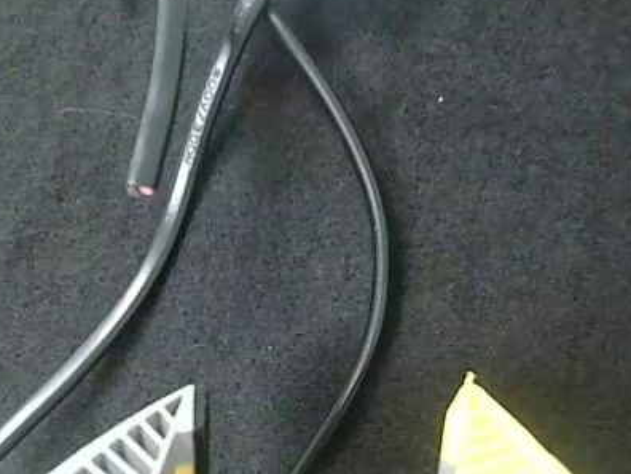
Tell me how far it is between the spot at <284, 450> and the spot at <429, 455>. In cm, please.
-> 2.8 centimeters.
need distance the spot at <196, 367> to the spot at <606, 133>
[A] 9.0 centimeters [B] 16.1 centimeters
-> A
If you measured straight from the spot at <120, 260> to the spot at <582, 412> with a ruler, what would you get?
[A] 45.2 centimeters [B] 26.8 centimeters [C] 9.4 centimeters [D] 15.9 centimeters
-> C
